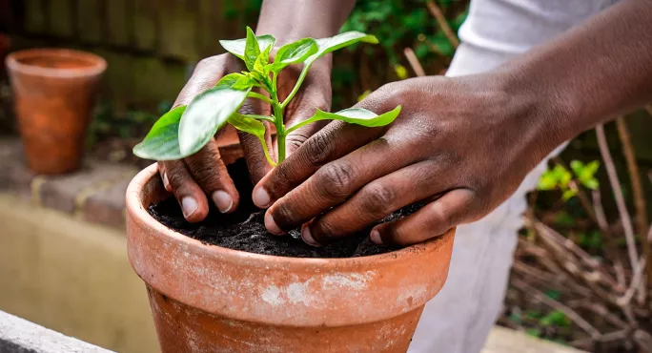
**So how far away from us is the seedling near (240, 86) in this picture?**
approx. 703 millimetres

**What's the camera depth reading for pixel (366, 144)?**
approx. 706 millimetres

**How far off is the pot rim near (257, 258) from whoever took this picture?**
approx. 665 millimetres

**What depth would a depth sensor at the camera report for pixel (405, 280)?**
approx. 696 millimetres

